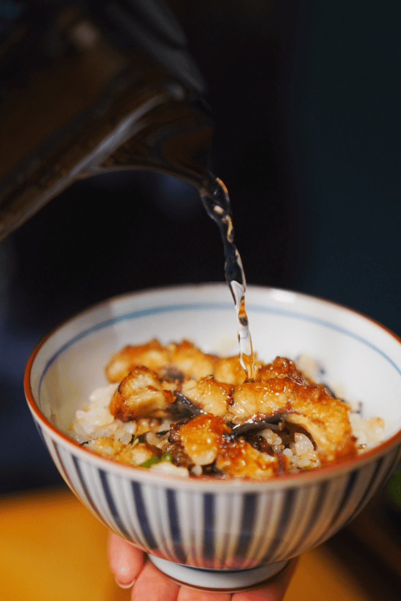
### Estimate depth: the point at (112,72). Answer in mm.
177

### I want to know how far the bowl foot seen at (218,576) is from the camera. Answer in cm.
21.9

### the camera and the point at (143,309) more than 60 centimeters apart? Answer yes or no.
No

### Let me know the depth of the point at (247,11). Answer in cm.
32.7

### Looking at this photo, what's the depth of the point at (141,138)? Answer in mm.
204

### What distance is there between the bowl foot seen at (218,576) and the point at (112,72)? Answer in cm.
16.2

